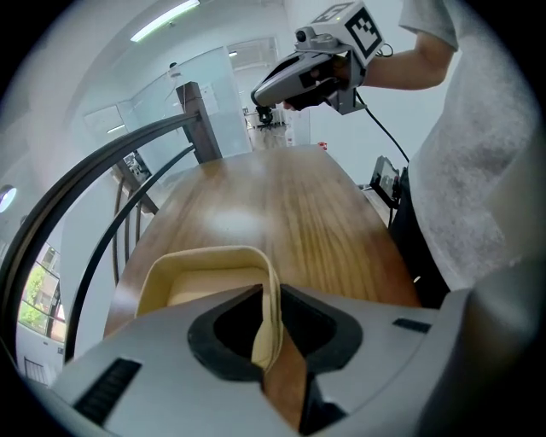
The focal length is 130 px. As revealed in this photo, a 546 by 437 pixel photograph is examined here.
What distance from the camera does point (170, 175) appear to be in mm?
2711

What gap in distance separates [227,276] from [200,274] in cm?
4.1

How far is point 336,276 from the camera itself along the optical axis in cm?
15.7

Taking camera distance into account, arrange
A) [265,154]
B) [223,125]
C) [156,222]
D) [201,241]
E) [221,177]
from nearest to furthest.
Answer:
[201,241] < [156,222] < [221,177] < [265,154] < [223,125]

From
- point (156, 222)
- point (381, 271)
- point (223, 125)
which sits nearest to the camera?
point (381, 271)

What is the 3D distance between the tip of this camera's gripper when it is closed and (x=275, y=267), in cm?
7.3

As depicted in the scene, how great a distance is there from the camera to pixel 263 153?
49.8 centimetres

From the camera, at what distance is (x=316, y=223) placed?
222 mm

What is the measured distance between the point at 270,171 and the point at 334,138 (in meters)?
2.004

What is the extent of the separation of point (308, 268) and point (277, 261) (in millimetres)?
46

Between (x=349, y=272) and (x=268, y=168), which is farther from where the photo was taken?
(x=268, y=168)

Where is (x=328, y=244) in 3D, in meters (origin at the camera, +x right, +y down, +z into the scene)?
(0.088, 0.037, 0.191)

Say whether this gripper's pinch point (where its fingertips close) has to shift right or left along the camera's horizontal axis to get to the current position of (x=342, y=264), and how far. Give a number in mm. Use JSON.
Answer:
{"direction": "right", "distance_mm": 93}

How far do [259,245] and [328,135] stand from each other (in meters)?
2.272

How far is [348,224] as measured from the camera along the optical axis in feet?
0.686

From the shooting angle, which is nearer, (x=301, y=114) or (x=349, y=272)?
(x=349, y=272)

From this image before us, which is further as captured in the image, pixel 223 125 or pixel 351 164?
pixel 223 125

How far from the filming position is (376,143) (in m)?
1.418

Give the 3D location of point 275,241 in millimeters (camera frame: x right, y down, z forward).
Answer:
(7, 33, 212)

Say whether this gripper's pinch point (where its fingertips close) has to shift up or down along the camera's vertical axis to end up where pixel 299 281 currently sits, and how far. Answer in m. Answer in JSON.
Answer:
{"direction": "down", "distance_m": 0.027}

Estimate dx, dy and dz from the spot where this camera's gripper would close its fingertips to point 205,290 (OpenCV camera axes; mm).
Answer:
(-94, 36, 34)

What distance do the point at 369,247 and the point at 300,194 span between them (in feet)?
0.571

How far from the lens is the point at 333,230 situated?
0.206m

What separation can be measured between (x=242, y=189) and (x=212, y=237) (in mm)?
153

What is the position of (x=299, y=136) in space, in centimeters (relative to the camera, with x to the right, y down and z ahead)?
(52.5, -159.9, 214.1)

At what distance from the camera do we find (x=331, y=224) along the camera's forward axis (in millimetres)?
214

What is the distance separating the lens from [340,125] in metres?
1.513
